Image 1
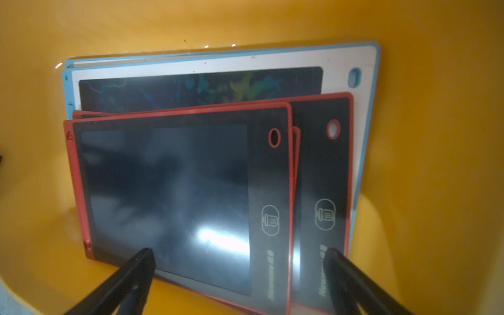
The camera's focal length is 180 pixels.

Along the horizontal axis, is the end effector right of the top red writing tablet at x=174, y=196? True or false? true
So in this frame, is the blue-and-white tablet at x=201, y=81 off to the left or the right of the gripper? left
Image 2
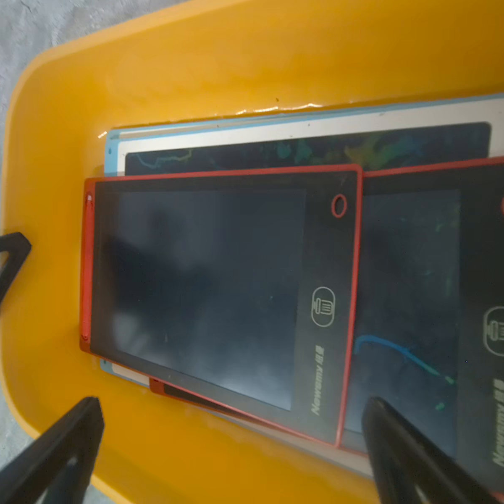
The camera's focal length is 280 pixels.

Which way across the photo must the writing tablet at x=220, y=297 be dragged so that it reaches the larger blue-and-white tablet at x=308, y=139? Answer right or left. right
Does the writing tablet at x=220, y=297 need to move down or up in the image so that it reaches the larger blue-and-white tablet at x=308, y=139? up
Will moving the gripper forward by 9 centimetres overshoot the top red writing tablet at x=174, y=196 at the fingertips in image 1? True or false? true
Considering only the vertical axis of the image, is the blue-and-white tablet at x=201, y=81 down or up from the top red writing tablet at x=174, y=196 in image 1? up
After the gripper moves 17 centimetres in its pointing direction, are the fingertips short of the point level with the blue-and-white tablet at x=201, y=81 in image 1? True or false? false
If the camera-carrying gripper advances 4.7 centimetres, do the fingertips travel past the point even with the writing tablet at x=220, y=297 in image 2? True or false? false
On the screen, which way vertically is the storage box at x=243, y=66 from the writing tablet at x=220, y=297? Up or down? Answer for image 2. up
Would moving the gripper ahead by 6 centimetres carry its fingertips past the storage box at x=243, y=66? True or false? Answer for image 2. false
